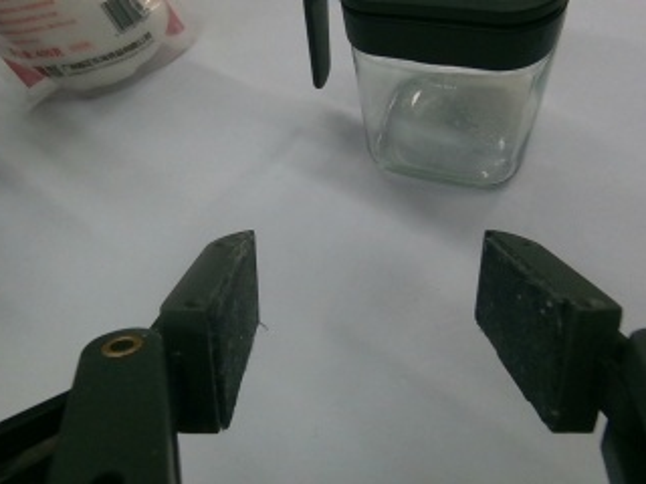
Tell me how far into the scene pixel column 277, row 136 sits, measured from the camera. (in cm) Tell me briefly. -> The range from the camera to pixel column 277, row 136 is 24.0 cm.
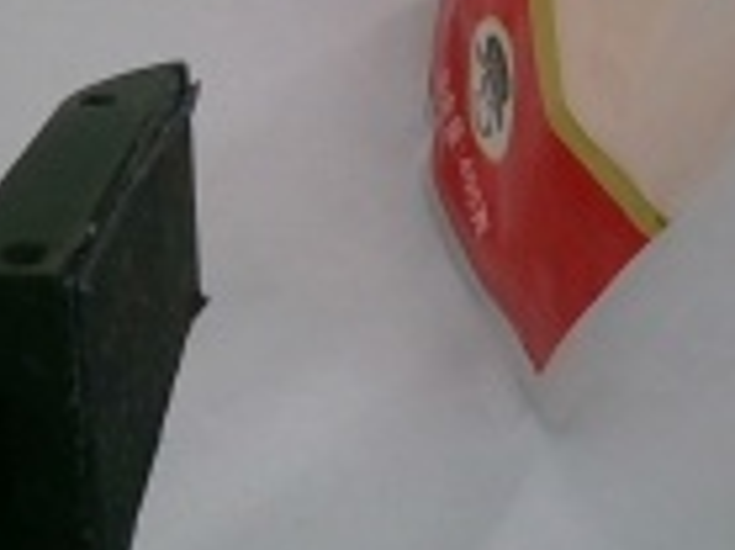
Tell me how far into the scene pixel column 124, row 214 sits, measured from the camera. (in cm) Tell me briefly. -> The range from the camera to pixel column 124, row 214 is 8.5 cm.
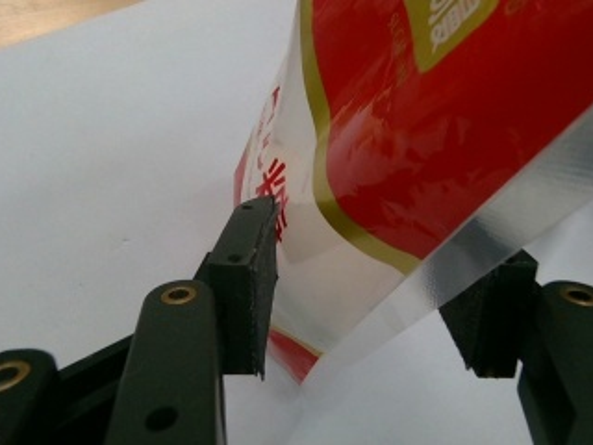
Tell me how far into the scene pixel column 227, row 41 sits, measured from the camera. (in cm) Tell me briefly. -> The range from the camera to pixel column 227, row 41 is 30.4 cm.
